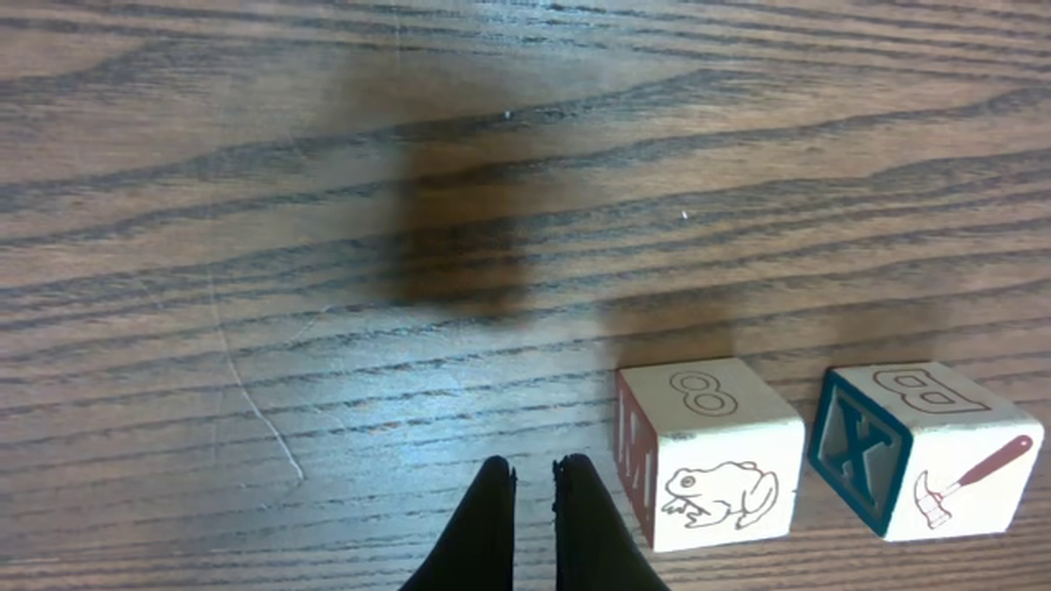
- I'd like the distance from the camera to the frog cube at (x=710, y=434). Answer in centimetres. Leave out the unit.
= 10.4
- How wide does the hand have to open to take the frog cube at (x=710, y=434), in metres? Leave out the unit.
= 0.040
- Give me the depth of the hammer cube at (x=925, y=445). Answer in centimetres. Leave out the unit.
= 11.0
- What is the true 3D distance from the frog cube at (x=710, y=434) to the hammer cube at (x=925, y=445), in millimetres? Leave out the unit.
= 48
